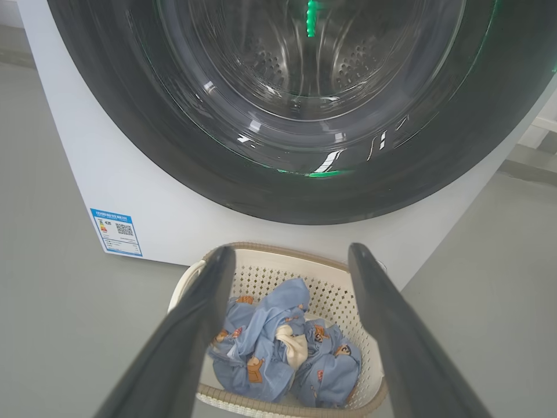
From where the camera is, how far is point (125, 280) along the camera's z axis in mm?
527

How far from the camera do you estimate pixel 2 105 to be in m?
0.87

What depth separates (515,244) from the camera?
76.7 centimetres

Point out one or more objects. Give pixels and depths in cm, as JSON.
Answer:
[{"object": "door", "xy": [306, 191], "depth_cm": 36.4}, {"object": "clothes", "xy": [271, 348], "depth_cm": 36.5}]

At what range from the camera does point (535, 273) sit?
69.2 centimetres

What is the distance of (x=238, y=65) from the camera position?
335 millimetres

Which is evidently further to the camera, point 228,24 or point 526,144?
point 526,144

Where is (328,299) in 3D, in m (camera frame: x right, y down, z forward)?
(0.088, 0.161, 0.504)

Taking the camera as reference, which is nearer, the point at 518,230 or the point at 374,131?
the point at 374,131

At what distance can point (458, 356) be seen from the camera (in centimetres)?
50.4

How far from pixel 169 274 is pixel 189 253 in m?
0.07

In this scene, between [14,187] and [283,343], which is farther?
[14,187]

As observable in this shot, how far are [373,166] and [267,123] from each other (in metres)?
0.14

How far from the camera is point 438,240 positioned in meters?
0.45

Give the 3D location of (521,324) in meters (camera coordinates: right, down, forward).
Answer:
(0.526, 0.251, 0.575)

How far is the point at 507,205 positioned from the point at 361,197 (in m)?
0.88

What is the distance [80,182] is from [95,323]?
0.22 metres

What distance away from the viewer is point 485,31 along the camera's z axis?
234 millimetres
